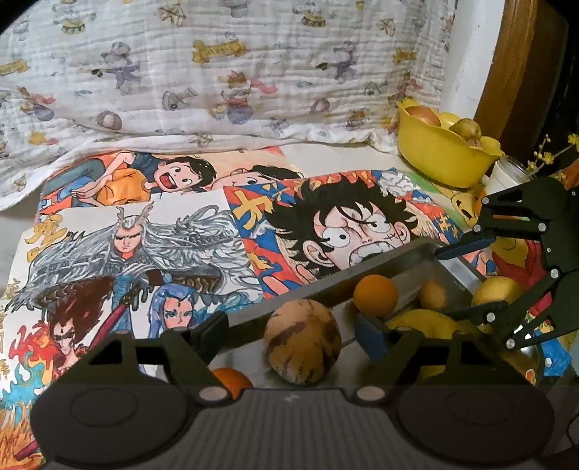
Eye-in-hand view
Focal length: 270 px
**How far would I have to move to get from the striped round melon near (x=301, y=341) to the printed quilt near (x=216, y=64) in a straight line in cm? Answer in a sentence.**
It's about 32.3 centimetres.

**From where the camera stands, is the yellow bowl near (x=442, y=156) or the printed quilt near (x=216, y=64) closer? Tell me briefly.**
Looks like the printed quilt.

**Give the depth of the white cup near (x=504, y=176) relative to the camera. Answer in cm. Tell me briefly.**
Close to 27.3 centimetres.

